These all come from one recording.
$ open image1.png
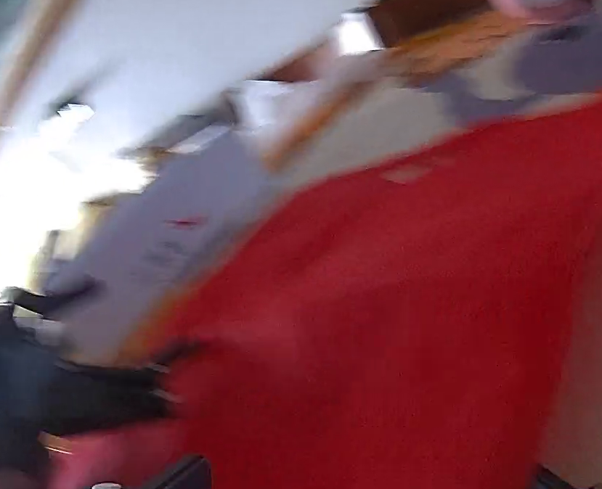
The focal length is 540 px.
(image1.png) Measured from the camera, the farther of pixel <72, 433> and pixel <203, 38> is pixel <203, 38>.
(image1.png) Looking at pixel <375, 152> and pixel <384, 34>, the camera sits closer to pixel <375, 152>.
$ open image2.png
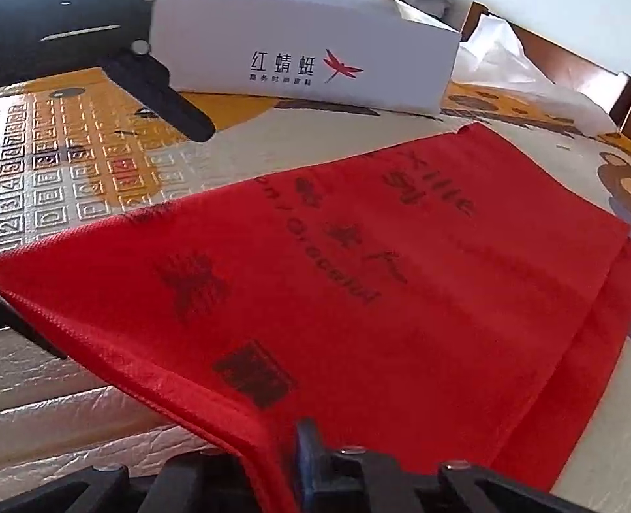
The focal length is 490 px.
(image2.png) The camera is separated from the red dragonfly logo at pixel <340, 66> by 43.0 cm.
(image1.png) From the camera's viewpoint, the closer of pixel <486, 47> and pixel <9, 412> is pixel <9, 412>.
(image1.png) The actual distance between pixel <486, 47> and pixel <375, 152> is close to 23.1 cm.
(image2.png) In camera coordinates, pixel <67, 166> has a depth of 29.5 cm.
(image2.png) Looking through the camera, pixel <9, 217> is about 24.3 cm away.
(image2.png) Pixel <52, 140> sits 32.2 cm from the camera.
